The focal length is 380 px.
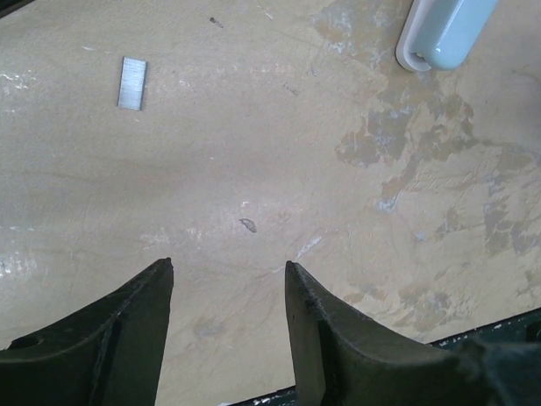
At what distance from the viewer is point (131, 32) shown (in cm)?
19.7

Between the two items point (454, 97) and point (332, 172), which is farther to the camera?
point (454, 97)

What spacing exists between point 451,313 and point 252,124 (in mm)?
261

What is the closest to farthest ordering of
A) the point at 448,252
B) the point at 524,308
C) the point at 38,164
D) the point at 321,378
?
the point at 321,378 → the point at 38,164 → the point at 448,252 → the point at 524,308

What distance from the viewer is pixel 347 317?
0.09m

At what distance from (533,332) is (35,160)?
477 millimetres

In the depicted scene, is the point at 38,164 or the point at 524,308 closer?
the point at 38,164

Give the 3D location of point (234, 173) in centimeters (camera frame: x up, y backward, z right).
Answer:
(1.9, -23.9, -2.3)

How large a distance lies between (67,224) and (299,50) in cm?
17.4

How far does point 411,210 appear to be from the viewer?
30.6 cm

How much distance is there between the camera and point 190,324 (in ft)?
0.82

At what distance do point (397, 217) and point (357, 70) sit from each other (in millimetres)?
118

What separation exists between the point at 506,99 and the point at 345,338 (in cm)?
31.9

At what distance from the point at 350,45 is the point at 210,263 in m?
0.17

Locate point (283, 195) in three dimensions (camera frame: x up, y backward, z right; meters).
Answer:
(0.005, -0.257, 0.008)

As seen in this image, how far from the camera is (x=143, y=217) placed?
0.22m

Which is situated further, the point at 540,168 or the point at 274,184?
the point at 540,168

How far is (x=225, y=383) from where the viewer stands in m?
0.27

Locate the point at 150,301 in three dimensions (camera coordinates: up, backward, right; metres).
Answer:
(-0.028, -0.106, -0.035)

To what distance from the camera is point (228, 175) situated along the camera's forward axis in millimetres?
238

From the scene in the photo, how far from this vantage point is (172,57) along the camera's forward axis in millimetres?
208

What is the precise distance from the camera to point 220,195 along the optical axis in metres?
0.24

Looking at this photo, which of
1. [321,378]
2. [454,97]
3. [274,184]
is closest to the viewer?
[321,378]
